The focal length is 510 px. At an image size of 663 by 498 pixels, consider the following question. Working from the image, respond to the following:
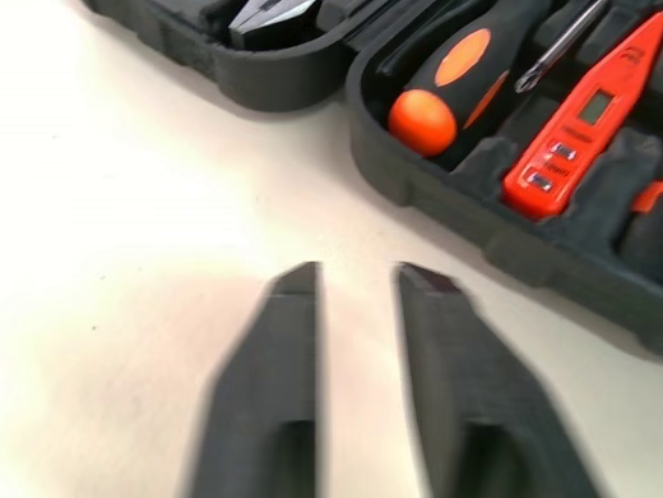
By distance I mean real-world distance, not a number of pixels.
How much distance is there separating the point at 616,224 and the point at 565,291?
2.1cm

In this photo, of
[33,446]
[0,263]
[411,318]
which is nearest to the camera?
[411,318]

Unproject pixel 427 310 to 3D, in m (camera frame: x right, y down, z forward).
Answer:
(0.015, 0.010, 0.079)

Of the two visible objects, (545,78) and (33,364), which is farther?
(545,78)

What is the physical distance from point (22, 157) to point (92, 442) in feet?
0.330

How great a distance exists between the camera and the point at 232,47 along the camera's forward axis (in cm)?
16.6

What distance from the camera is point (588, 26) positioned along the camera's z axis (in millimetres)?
176

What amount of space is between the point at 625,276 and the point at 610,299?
0.011m

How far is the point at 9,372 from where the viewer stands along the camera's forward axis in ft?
0.427

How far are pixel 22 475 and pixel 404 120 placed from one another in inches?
5.37

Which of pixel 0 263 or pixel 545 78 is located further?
pixel 545 78

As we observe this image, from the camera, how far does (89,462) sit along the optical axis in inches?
4.69

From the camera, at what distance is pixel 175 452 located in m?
0.120

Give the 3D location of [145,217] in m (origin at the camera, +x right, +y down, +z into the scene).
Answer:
(-0.057, -0.010, 0.154)

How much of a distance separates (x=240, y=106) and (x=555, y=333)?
0.124 m

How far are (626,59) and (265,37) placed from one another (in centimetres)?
11.6

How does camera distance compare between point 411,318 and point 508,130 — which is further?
point 508,130

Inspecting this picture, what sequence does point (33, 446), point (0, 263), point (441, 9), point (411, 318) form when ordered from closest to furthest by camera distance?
point (411, 318) < point (33, 446) < point (0, 263) < point (441, 9)

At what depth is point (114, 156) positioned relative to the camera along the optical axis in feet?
0.540

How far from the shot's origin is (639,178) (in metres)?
0.137

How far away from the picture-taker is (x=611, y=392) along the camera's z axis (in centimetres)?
12.6

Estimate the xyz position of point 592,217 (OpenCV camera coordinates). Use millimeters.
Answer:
(66, -8, 128)

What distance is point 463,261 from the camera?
5.78 inches
